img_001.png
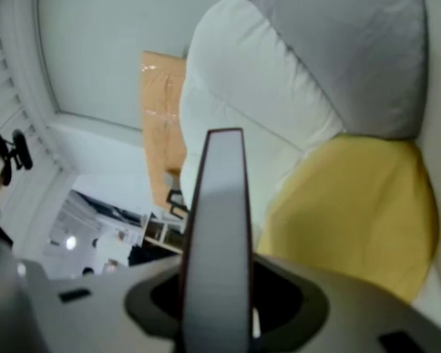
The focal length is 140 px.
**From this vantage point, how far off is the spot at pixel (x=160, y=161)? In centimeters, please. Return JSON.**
{"estimate_cm": 123}

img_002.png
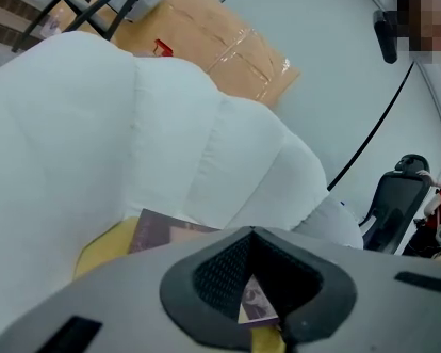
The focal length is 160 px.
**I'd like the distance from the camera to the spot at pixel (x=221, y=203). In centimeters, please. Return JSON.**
{"estimate_cm": 37}

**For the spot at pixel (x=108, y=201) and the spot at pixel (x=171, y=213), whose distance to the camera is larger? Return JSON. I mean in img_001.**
{"estimate": "spot at pixel (x=108, y=201)"}

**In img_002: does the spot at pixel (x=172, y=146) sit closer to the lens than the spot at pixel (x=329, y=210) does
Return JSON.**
{"estimate": true}

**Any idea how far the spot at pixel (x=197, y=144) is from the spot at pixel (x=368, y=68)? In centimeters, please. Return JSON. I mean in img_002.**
{"estimate_cm": 158}

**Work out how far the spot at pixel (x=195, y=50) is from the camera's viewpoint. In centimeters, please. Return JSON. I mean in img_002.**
{"estimate_cm": 72}

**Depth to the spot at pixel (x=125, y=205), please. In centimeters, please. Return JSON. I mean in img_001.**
{"estimate_cm": 251}

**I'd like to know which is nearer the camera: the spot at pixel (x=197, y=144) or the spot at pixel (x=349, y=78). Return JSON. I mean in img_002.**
{"estimate": "spot at pixel (x=197, y=144)"}

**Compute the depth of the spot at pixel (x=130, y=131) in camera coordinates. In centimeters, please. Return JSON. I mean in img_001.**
{"estimate_cm": 123}

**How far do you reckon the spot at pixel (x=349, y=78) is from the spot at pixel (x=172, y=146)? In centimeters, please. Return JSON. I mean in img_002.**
{"estimate_cm": 141}

